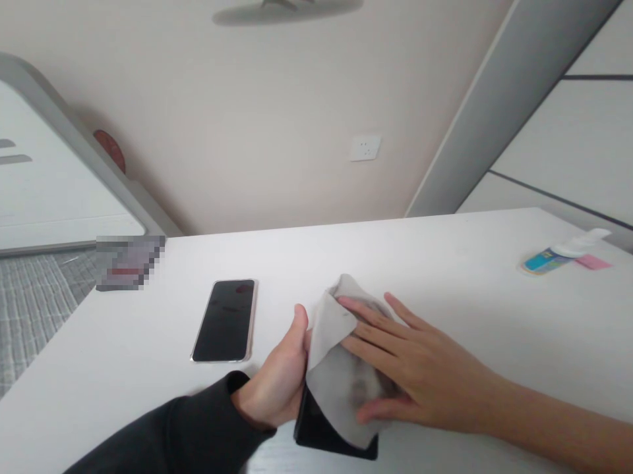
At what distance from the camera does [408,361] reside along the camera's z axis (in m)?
0.195

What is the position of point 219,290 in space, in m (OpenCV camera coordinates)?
(-0.157, 0.115, 0.315)

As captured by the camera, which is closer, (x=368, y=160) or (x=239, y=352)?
(x=239, y=352)

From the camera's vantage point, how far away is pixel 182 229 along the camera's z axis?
787 mm

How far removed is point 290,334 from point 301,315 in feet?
0.087

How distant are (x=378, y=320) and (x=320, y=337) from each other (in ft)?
0.216

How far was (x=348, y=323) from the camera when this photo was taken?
0.711 ft

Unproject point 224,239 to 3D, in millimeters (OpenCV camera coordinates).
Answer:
(-199, 8, 426)

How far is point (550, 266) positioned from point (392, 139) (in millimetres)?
619

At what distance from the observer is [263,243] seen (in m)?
0.423

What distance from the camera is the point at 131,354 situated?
0.229m

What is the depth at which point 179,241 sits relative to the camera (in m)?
0.429

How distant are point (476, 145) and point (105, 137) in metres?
1.040

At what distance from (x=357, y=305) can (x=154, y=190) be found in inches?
31.52

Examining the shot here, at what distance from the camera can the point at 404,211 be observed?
3.127ft

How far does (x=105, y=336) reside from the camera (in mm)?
248

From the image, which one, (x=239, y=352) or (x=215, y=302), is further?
(x=215, y=302)

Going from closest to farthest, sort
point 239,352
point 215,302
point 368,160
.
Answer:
point 239,352, point 215,302, point 368,160

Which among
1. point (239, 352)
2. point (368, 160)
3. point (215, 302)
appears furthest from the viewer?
point (368, 160)

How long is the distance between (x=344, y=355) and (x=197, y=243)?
38.4cm

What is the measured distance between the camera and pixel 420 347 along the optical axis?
206 mm

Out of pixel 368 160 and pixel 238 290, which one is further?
pixel 368 160

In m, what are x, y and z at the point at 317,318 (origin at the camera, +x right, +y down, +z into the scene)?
(0.000, 0.113, 0.218)
